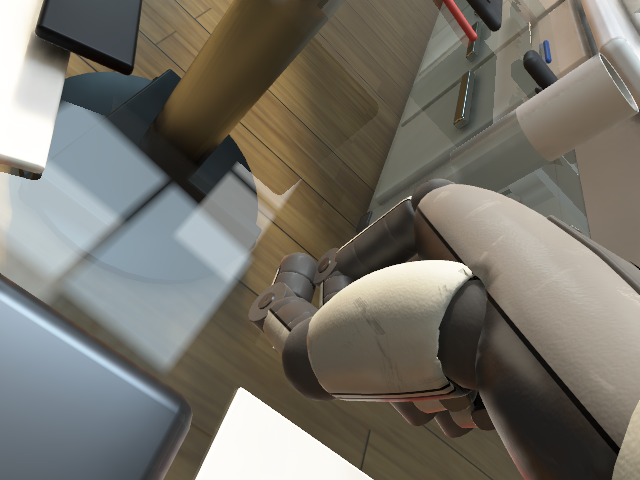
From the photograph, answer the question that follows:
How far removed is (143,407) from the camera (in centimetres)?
11.9

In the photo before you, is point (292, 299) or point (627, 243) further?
point (627, 243)

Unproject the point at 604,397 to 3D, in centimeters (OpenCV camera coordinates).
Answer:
(3.2, 1.8, 5.2)

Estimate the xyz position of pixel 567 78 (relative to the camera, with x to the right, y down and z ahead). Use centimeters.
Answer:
(36.5, -23.8, 68.1)

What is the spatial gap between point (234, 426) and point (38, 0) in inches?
9.19

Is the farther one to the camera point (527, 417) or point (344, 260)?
point (344, 260)

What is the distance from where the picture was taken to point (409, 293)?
0.259ft

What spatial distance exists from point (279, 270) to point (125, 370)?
0.164ft

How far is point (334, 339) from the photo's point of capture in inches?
3.49

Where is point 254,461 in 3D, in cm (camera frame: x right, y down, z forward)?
(-2.9, 9.9, 20.8)

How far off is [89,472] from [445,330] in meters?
0.087

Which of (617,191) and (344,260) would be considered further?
(617,191)

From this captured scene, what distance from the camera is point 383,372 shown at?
0.082 meters

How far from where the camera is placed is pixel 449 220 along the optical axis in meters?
0.094

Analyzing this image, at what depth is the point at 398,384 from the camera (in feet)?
0.267

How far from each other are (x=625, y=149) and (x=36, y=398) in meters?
1.320

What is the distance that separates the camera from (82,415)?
10.9 cm

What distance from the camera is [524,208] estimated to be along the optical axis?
0.092 m

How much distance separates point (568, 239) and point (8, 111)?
22.3 centimetres

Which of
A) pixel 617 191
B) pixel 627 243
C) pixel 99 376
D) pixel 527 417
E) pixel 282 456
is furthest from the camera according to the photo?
pixel 627 243

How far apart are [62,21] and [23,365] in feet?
0.605

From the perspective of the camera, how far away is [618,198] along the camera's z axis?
1.206 m

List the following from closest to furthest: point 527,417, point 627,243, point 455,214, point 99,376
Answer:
1. point 527,417
2. point 455,214
3. point 99,376
4. point 627,243
